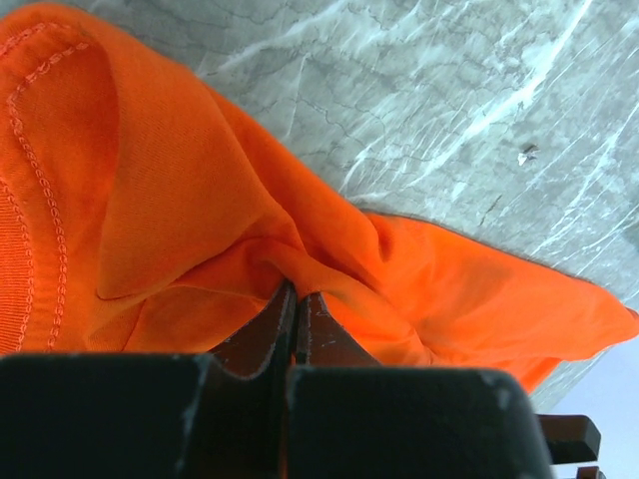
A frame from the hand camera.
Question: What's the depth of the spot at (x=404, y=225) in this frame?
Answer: 7.5 inches.

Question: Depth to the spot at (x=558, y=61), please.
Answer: 7.3 inches.

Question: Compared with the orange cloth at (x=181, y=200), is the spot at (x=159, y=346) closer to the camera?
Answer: No.

